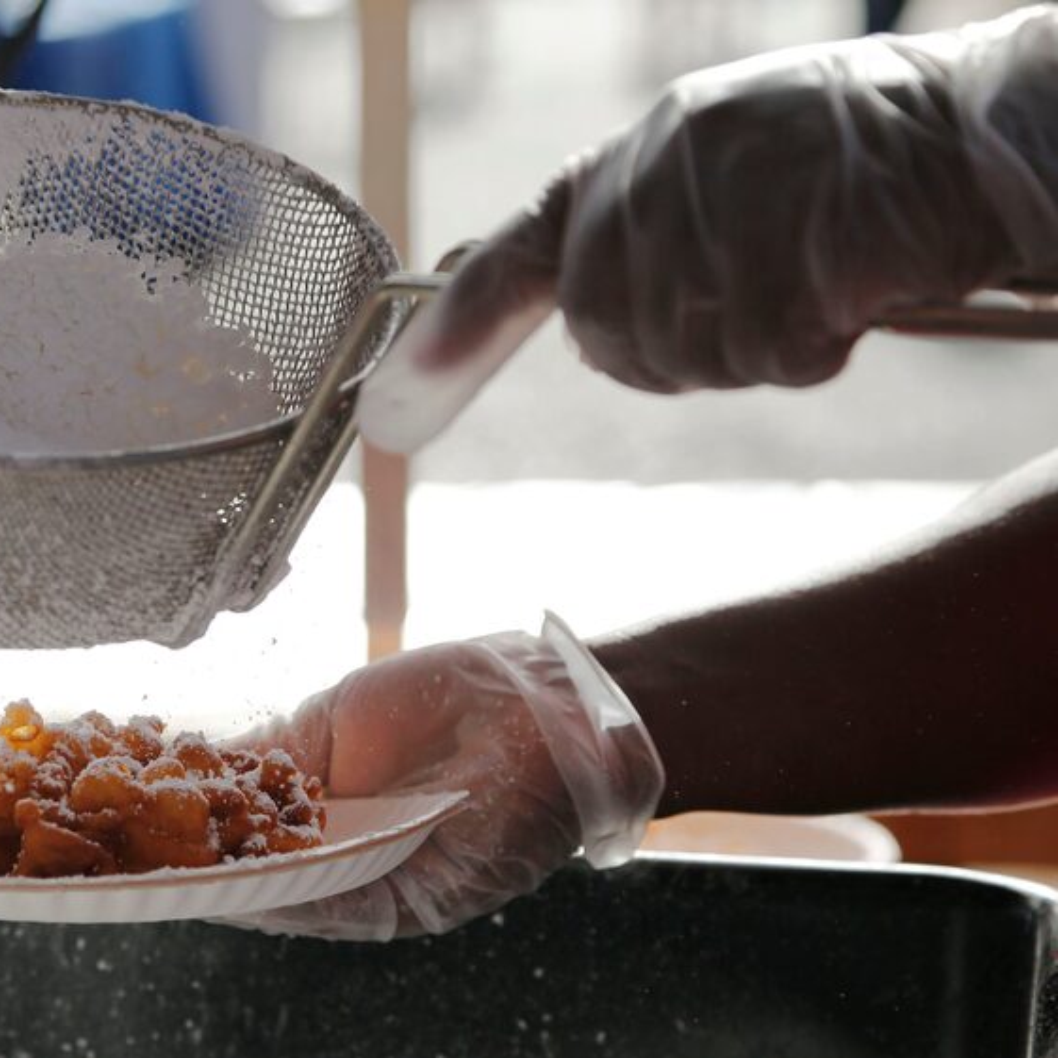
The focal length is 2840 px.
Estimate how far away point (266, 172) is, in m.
0.83
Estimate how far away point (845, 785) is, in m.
0.86
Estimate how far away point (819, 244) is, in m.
0.66
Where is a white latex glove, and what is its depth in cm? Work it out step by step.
Pixel: (487, 749)
Edges: (238, 923), (638, 719)
Span in pixels = √((638 − 238)² + (923 − 719)²) = 449 px
Real span ≈ 13.4 cm
Depth = focal length × real span ÷ span in pixels = 2840 × 13.4 ÷ 449 = 84.8 cm
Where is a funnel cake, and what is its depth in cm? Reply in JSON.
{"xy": [34, 793], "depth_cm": 77.1}
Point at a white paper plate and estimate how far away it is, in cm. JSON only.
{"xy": [244, 887], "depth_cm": 73.1}
